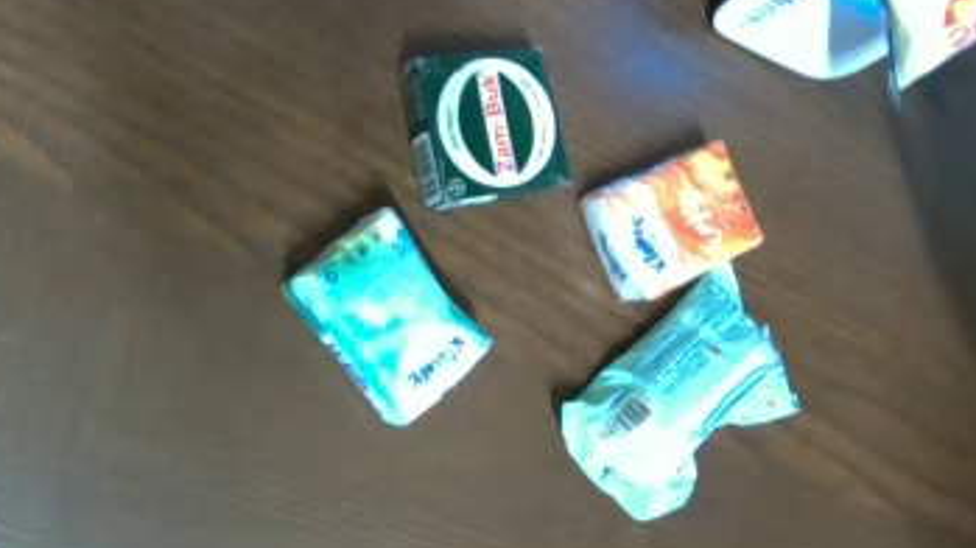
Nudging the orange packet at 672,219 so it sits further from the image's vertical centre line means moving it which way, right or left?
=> right
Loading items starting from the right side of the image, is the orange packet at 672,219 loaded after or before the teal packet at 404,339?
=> before
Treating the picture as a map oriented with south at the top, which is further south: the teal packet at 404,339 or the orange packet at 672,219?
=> the orange packet
